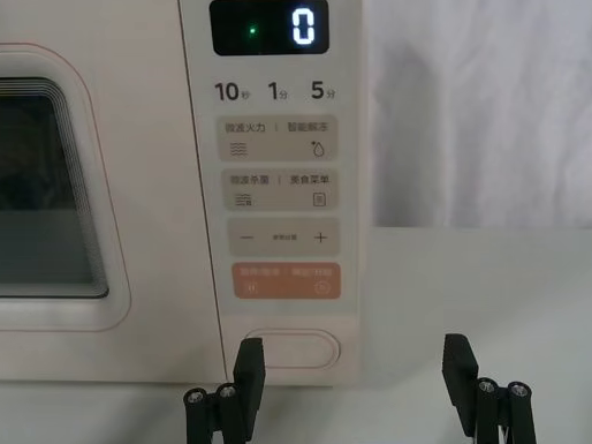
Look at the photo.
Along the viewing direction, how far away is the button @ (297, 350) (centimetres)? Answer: About 26.2 cm from the camera.
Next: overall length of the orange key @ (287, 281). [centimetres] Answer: Maybe 5.8 cm.
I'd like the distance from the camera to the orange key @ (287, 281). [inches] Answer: It's about 9.7 in away.
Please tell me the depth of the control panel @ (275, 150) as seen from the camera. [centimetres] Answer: About 21.9 cm.
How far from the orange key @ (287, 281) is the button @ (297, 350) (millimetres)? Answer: Looks like 46 mm.
